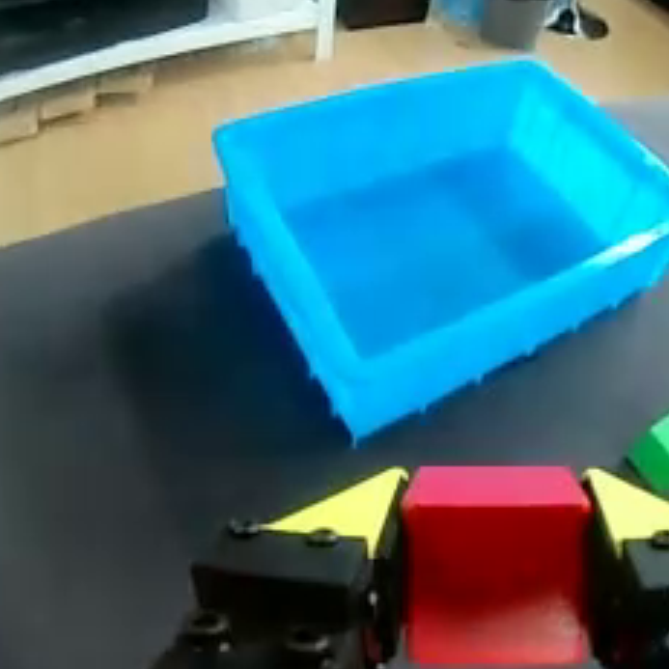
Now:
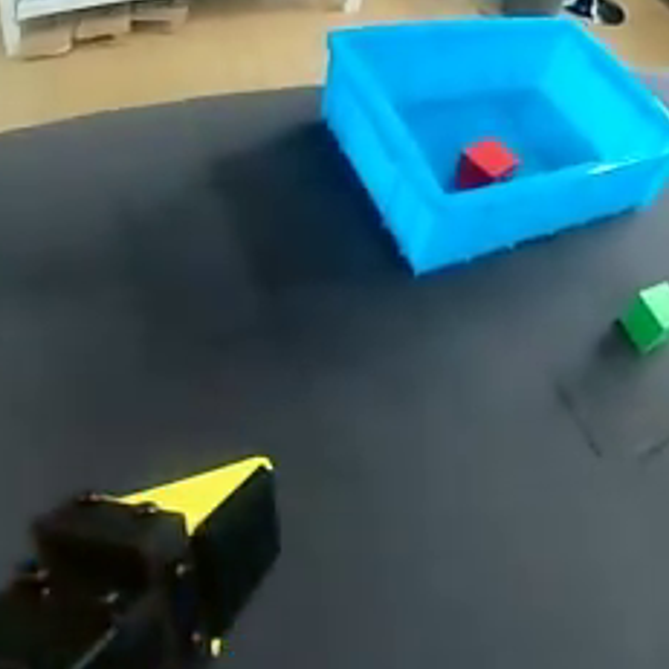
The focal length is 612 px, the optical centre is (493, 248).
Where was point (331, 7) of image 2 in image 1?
[303, 56]
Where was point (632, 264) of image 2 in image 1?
[640, 373]
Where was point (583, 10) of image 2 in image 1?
[565, 27]
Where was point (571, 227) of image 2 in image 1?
[559, 334]
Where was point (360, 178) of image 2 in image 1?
[284, 307]
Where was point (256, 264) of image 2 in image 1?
[161, 443]
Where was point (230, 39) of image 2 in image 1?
[199, 103]
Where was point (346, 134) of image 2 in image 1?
[258, 255]
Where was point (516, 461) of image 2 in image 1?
out of view
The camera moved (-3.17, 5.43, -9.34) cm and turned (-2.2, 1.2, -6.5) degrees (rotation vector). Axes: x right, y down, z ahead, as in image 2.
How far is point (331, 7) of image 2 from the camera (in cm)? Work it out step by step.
Same point in image 1: (303, 56)
Lens distortion: too large to triangulate
Depth ~ 182.5 cm
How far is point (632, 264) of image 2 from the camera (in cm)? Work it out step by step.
Same point in image 1: (640, 373)
Lens distortion: small
Corrected for the turn = (640, 373) rotated by (2.2, -1.2, 6.5) degrees = (612, 363)
Disparity in y = 363 - 264 = 99 px
Pixels from centre = 363 - 248 = 115 px
Depth = (focal length * move down - pixels from centre * move ahead) / disparity = (612 * 5.43 - 115 * (-9.34)) / 99 = (3323.16 - (-1074.1)) / 99 = 4397.26 / 99 = 44.4 cm
